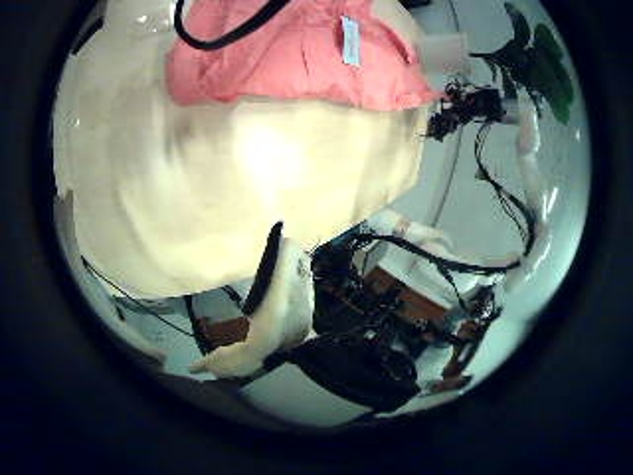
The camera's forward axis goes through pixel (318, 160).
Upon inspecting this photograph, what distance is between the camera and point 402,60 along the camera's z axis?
0.341m

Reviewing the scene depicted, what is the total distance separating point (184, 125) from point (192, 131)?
12mm

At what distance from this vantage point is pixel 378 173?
1.386ft

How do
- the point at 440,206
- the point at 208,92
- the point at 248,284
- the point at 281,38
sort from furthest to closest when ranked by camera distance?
1. the point at 440,206
2. the point at 248,284
3. the point at 281,38
4. the point at 208,92

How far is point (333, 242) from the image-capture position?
459 mm

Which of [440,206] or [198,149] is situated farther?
[440,206]

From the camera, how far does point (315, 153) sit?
26.3 centimetres

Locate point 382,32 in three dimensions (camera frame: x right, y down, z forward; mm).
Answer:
(149, -297, 261)

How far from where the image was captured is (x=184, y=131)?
0.447 feet

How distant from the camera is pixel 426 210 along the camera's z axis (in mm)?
1048

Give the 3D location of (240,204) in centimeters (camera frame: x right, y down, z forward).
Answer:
(-11.6, 6.6, 20.2)

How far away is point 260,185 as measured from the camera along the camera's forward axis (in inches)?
8.44

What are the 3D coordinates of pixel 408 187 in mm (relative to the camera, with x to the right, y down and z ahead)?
(435, 129, 654)

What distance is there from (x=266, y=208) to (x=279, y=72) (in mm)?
201

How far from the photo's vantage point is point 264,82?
154 mm

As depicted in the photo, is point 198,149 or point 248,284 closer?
point 198,149

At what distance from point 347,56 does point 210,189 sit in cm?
28.2

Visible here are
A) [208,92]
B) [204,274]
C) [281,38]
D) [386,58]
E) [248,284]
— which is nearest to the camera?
[208,92]

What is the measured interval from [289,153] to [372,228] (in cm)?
46.4

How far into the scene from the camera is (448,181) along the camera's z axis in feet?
2.925

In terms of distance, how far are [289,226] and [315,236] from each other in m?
0.087

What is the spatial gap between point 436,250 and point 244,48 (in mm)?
590

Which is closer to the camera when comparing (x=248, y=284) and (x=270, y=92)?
(x=270, y=92)
